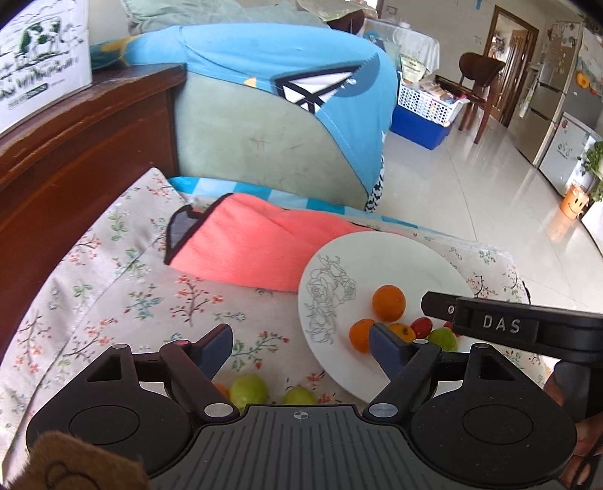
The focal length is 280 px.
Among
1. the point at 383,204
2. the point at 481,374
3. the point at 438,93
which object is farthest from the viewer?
the point at 438,93

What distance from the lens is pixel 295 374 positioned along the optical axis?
219 millimetres

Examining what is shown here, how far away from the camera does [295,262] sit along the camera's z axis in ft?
0.92

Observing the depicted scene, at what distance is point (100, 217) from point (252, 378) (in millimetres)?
252

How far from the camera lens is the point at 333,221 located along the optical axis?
33.2 centimetres

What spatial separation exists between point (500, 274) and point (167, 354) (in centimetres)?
42.4

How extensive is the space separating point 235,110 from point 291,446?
0.40m

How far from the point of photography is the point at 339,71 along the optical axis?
0.28 metres

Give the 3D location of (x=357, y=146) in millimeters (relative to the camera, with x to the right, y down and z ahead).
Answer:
(72, -150, 343)

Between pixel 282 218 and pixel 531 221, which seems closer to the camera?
pixel 282 218

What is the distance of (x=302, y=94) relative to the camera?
309 mm

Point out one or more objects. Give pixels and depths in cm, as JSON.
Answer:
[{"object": "coral towel", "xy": [256, 249], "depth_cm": 28.1}, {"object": "plate", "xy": [392, 260], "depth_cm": 31.0}, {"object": "dark wooden cabinet", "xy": [75, 151], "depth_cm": 20.4}]

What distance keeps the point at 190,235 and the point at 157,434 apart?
0.24 meters

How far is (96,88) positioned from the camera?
215 millimetres

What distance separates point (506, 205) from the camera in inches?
49.06

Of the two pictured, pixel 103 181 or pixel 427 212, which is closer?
pixel 103 181

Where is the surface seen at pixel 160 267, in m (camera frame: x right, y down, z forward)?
(-0.154, 0.007, 0.280)

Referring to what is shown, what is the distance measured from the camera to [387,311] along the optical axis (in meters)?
0.24
